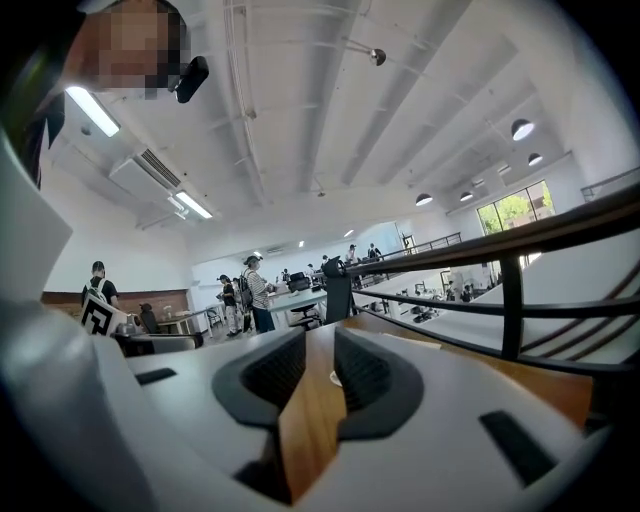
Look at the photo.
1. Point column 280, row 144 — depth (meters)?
2.5 m
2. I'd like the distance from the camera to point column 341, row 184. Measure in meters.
4.6 m
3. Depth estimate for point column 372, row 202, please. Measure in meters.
4.7 m
